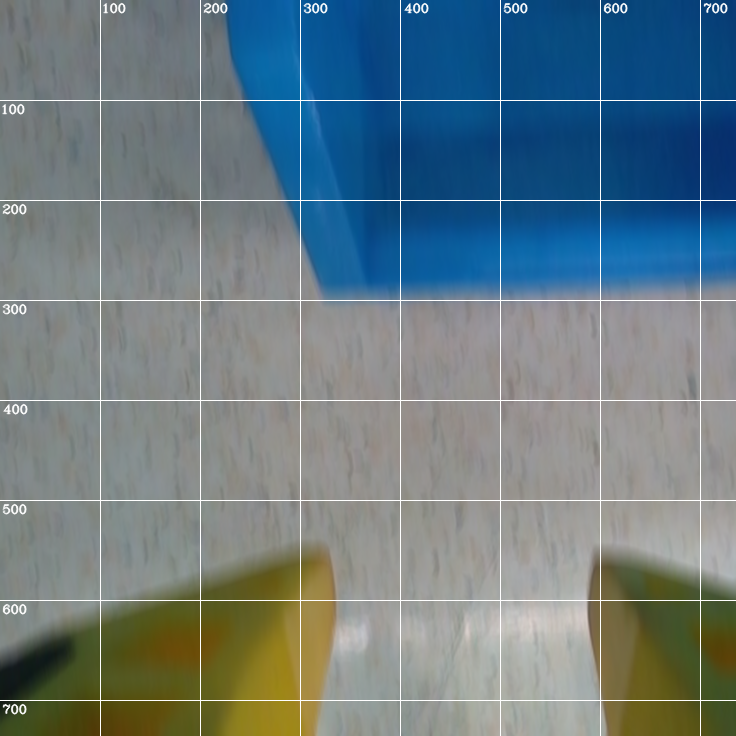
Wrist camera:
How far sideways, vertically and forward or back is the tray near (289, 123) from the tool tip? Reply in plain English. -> Roughly 3.0 centimeters left, 6.4 centimeters up and 4.1 centimeters forward.
